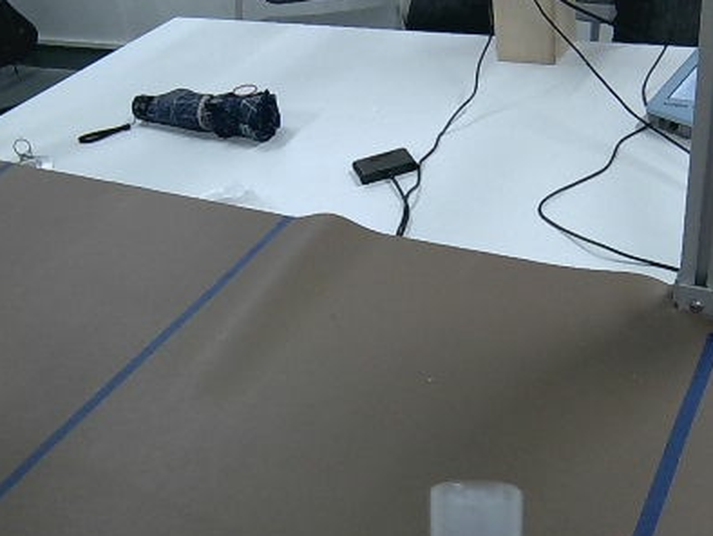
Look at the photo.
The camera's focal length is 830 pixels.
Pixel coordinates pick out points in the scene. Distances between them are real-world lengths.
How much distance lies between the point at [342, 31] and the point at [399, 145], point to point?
Looks like 461mm.
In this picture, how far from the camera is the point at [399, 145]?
I'd estimate 1111mm.
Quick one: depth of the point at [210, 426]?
Depth: 587mm.
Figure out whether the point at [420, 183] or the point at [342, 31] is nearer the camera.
The point at [420, 183] is in front.
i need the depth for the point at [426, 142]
1108mm or so.
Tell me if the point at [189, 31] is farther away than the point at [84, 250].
Yes.
